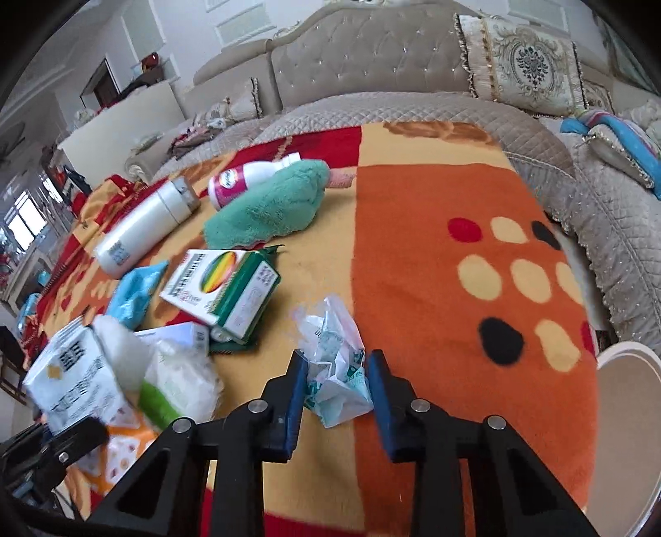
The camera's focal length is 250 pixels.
At what distance from the camera does the blanket at <434, 231> appear? Answer: 183 millimetres
Point to a white flask, then give the depth in millimetres. Answer: <144, 223>, 263 millimetres
